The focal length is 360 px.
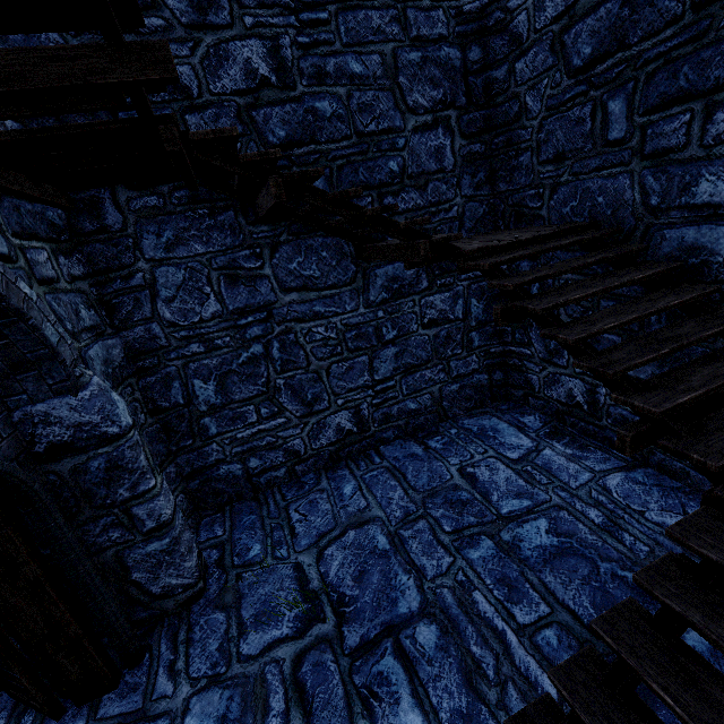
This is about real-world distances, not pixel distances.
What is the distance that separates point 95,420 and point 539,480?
17.4 feet

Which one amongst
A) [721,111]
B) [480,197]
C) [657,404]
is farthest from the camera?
[480,197]

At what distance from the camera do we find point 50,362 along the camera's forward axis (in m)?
3.11

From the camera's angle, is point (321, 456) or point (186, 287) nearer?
point (186, 287)

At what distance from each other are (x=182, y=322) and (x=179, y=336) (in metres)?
0.19

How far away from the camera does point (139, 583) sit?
394 centimetres

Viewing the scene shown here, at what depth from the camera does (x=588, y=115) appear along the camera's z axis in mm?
4227

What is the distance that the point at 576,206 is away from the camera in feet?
15.4

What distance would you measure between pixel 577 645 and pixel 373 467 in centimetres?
337

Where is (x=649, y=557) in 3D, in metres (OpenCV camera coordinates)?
(2.96, 2.01, 3.72)

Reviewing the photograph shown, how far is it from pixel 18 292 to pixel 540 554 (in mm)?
5440

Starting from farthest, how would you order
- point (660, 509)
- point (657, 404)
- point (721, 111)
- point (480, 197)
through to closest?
point (480, 197) → point (660, 509) → point (721, 111) → point (657, 404)

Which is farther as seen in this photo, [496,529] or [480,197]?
[480,197]

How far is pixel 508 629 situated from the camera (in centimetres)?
336

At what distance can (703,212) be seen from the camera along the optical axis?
3506mm

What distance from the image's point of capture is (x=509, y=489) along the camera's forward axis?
16.3 feet

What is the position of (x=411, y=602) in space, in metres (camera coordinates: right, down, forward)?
(0.51, 2.50, 3.77)

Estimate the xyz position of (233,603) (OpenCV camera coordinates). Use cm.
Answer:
(-148, 278, 416)

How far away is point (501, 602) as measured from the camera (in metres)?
3.59

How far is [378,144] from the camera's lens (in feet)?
16.8

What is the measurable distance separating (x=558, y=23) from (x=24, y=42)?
19.1ft

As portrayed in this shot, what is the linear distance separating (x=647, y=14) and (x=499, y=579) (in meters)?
5.77

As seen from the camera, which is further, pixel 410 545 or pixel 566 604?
pixel 410 545
